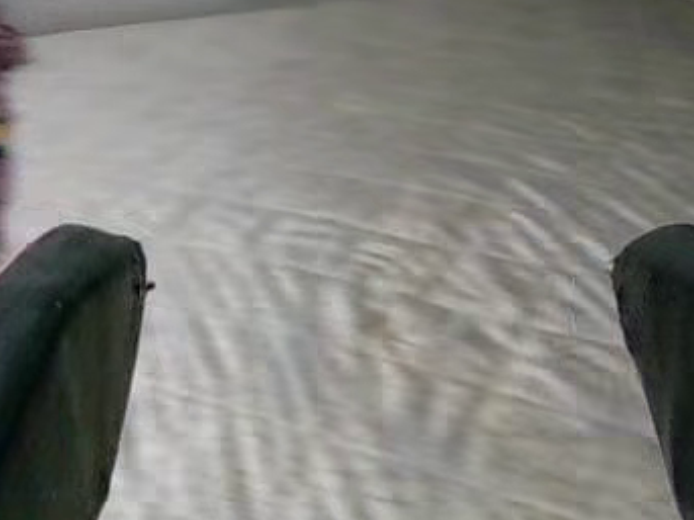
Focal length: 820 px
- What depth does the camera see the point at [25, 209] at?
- 83.5 centimetres.
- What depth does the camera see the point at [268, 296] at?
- 71.5 centimetres.
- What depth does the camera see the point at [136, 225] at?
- 80.9 centimetres.
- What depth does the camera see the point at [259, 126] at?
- 100.5 centimetres.
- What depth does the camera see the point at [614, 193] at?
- 87.0 centimetres.
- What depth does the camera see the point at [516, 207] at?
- 84.3 centimetres.
